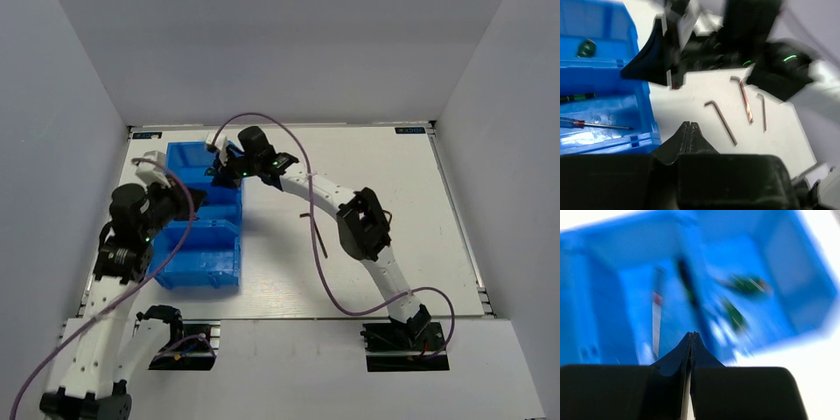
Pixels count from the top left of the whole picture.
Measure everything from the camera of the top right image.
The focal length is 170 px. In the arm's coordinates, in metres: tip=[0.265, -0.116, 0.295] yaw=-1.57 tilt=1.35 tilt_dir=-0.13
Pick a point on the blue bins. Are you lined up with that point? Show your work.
Blue bins: pixel (645, 113)
Spot straight below the gripper: (627, 161)
Gap right in the picture ≈ 0.015 m
Gap up in the picture ≈ 0.101 m
Picture right, in the arm's axes = (cos(yaw), sin(yaw)) = (cos(-1.57), sin(-1.57)) = (0.001, -1.000)
Picture up, in the arm's axes = (-sin(yaw), cos(yaw)) = (1.000, 0.001)
Move = gap right × picture right + gap up × picture up = 0.015 × (0.001, -1.000) + 0.101 × (1.000, 0.001) = (0.101, -0.015) m
Goal = tip + move = (0.265, -0.116) + (0.101, -0.015) = (0.366, -0.131) m
Distance to move = √(0.101² + (-0.015)²) = 0.102 m
Lined up (within 0.02 m)? 0.102 ≥ 0.02, so no
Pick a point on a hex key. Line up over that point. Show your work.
Hex key: pixel (722, 120)
Spot straight below the gripper: (627, 161)
Gap right in the picture ≈ 0.264 m
Gap up in the picture ≈ 0.144 m
Picture right, in the arm's axes = (cos(yaw), sin(yaw)) = (cos(-1.57), sin(-1.57)) = (0.001, -1.000)
Picture up, in the arm's axes = (-sin(yaw), cos(yaw)) = (1.000, 0.001)
Move = gap right × picture right + gap up × picture up = 0.264 × (0.001, -1.000) + 0.144 × (1.000, 0.001) = (0.144, -0.264) m
Goal = tip + move = (0.265, -0.116) + (0.144, -0.264) = (0.409, -0.380) m
Distance to move = √(0.144² + (-0.264)²) = 0.301 m
Already lined up (within 0.02 m)? 0.301 ≥ 0.02, so no
